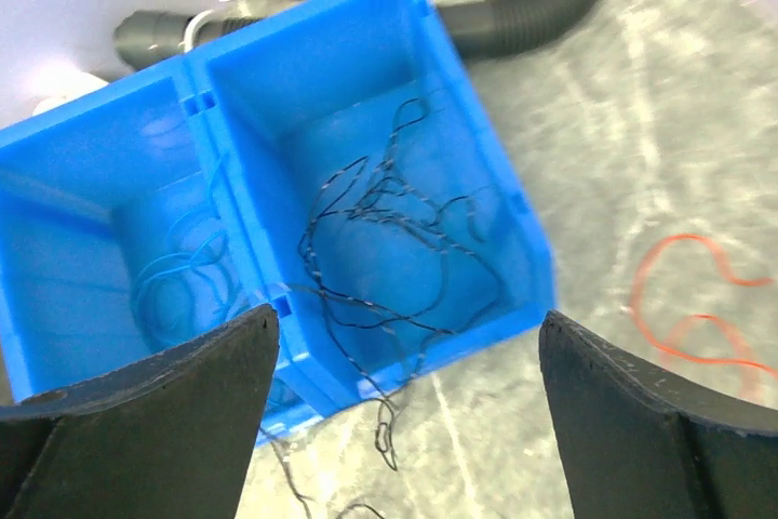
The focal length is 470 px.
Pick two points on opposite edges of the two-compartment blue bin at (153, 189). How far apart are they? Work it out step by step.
Real size ≈ 30.2 cm
Edge pixels: (2, 342), (493, 134)
Size in the image = √((493 - 2)² + (342 - 134)²) = 533 px
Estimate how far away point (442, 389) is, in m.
0.35
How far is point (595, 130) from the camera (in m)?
0.38
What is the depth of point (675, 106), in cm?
38.0
